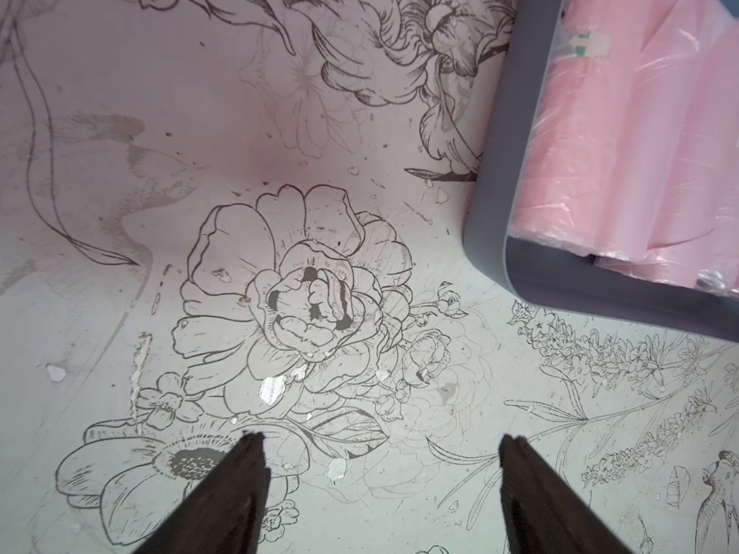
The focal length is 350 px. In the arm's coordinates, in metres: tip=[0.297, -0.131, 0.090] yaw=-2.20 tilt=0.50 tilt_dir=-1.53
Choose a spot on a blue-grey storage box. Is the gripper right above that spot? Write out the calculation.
Blue-grey storage box: at (553, 278)
Going straight down, the gripper lands at: (321, 343)
Error right in the picture ~ 0.141 m
Error up in the picture ~ 0.019 m
Picture right, in the arm's axes = (cos(yaw), sin(yaw)) = (cos(-2.20), sin(-2.20)) = (-0.589, -0.808)
Picture up, in the arm's axes = (-sin(yaw), cos(yaw)) = (0.808, -0.589)
Move = error right * picture right + error up * picture up = 0.141 * (-0.589, -0.808) + 0.019 * (0.808, -0.589) = (-0.068, -0.125) m
New position = tip + move = (0.297, -0.131) + (-0.068, -0.125) = (0.229, -0.256) m
Distance to move = sqrt((-0.068)**2 + (-0.125)**2) = 0.142 m
Lined up (within 0.02 m)? 0.142 >= 0.02, so no
